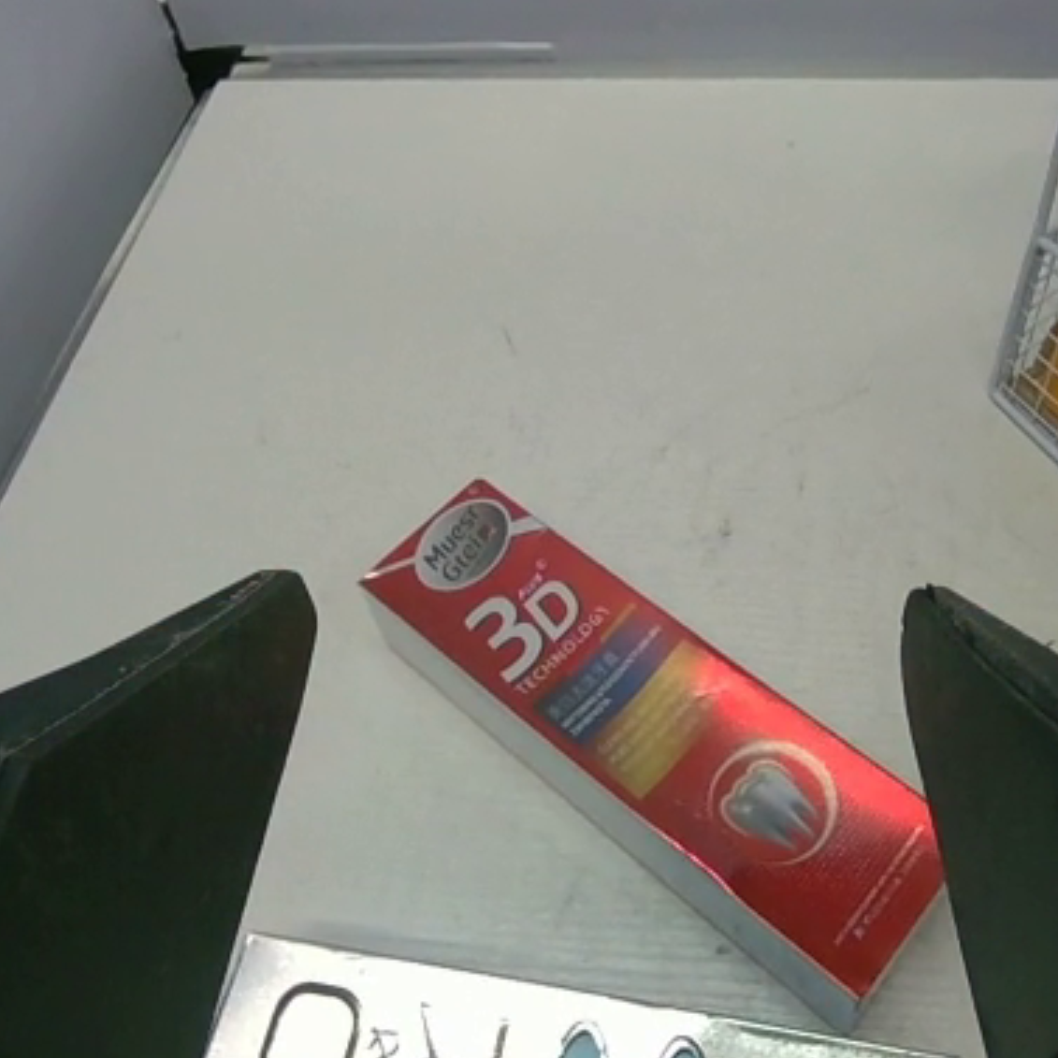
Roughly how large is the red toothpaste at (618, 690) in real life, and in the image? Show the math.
Physical size ≈ 19.1 cm
Edge pixels: (424, 524), (909, 938)
Apparent size = sqrt((909 - 424)^2 + (938 - 524)^2) = 638 px
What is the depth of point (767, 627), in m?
0.38
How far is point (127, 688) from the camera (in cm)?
9.9
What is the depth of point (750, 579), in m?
0.39
